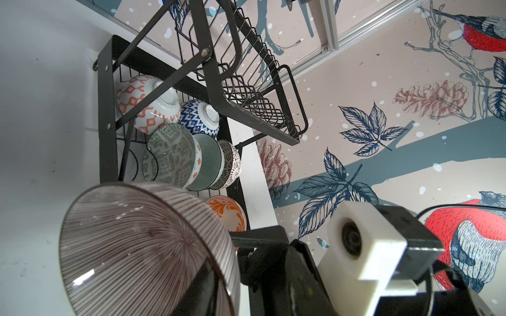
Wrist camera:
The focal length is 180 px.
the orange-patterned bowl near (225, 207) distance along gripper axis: 25 cm
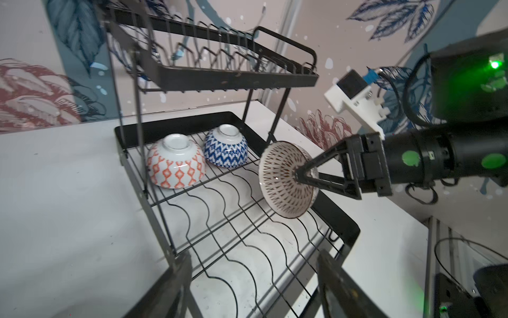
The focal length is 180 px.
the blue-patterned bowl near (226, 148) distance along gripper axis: 29 cm
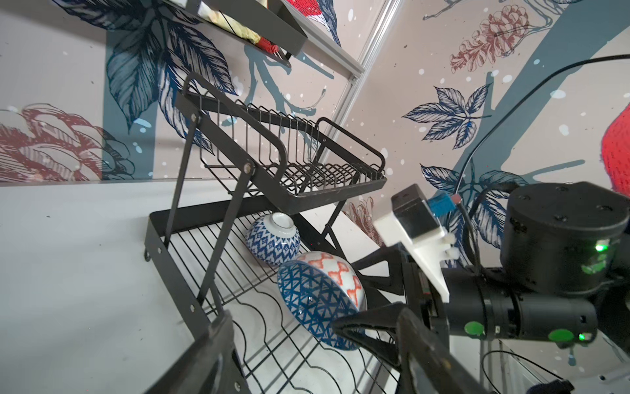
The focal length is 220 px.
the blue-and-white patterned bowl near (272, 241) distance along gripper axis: 27 cm
